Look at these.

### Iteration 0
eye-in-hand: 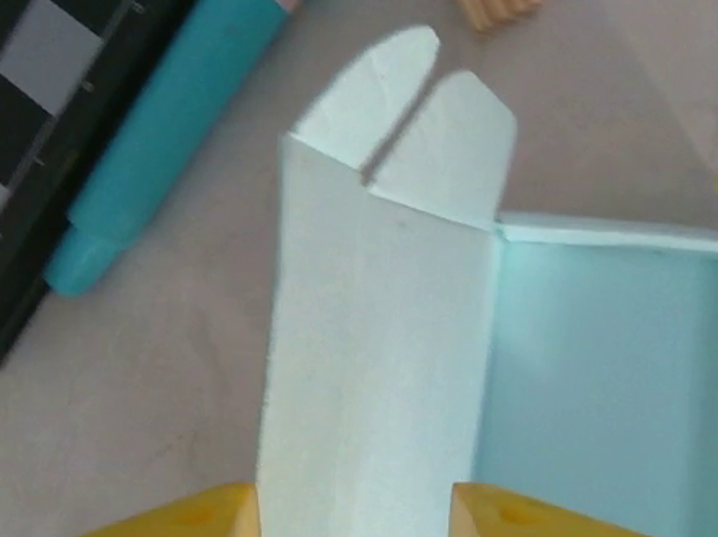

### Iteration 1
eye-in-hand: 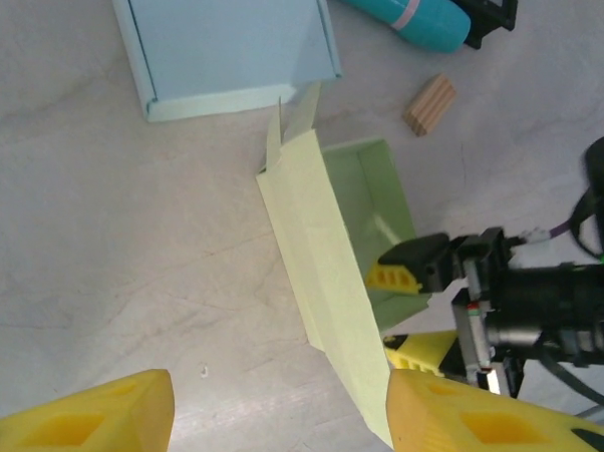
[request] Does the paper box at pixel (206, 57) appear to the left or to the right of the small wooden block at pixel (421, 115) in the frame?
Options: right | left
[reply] left
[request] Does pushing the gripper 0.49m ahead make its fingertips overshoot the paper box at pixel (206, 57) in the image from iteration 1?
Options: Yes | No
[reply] Yes
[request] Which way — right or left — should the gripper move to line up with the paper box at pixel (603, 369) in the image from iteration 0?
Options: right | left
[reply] right
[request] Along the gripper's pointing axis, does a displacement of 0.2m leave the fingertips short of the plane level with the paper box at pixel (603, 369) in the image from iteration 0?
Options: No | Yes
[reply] No
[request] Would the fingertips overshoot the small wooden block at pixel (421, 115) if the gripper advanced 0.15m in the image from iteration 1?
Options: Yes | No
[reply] No
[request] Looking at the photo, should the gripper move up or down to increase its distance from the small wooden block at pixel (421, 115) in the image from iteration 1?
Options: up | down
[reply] down
